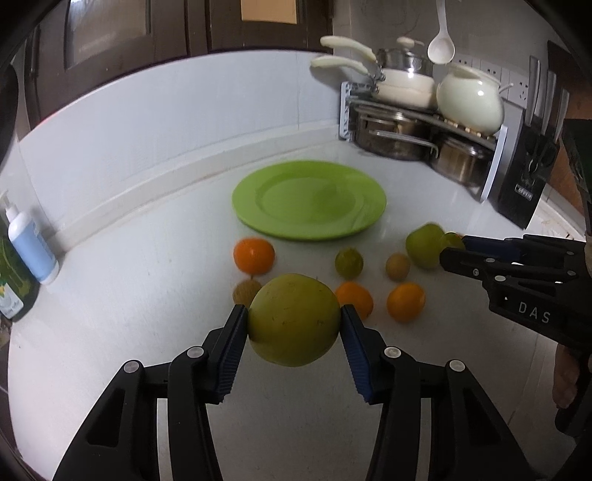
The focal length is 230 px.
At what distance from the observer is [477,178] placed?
0.369 metres

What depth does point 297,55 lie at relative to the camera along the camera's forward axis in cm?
36.6

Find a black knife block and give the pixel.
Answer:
(525, 184)

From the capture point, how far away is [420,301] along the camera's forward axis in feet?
0.559

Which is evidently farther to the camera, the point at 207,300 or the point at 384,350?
the point at 207,300

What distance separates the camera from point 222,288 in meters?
0.220

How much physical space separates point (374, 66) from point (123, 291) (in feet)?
2.183

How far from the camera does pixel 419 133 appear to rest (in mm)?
412

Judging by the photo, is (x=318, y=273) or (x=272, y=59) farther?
(x=272, y=59)

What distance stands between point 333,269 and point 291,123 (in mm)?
401

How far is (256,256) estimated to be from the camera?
20.9 centimetres

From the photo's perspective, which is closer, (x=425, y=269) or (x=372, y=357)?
(x=372, y=357)

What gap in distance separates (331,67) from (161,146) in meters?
0.439

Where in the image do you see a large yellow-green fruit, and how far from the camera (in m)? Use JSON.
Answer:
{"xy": [294, 319], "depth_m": 0.097}

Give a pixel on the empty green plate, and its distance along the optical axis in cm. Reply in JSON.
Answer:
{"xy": [309, 199], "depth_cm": 32.5}

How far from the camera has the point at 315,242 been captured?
0.264 m

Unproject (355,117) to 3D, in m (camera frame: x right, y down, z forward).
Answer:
(0.156, -0.335, 0.487)

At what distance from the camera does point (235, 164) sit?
1.434ft

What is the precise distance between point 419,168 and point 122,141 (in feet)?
1.987

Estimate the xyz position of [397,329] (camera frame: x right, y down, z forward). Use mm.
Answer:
(92, 70, 178)
